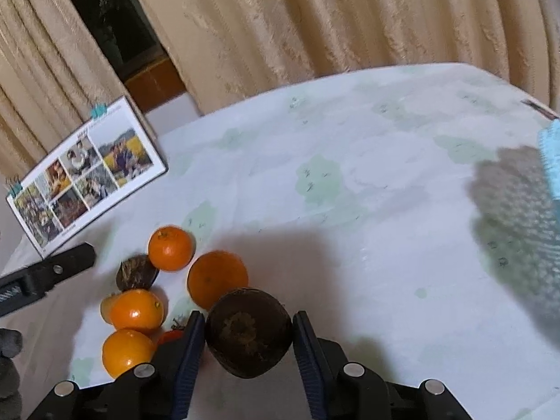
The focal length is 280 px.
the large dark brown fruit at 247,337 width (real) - 39 millimeters
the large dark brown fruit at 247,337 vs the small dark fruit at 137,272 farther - the small dark fruit
